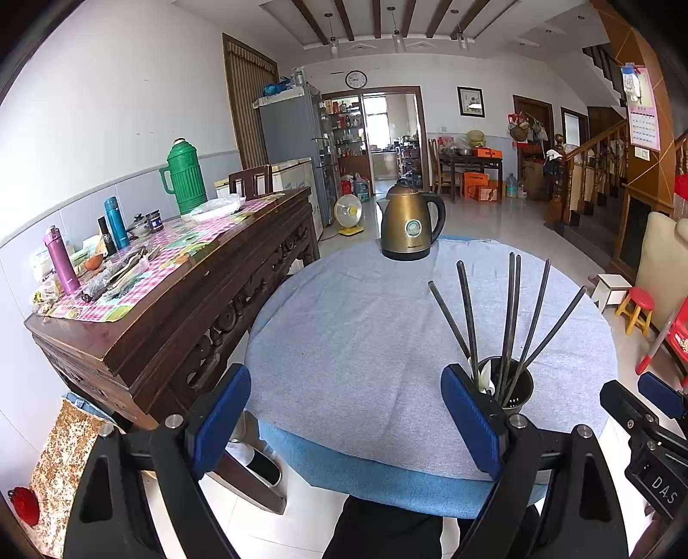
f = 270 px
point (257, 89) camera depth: 2.37m
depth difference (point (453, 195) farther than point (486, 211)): 0.57m
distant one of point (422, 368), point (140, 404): point (422, 368)
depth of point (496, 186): 3.54m
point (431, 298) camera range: 0.59m
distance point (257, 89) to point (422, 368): 3.49m
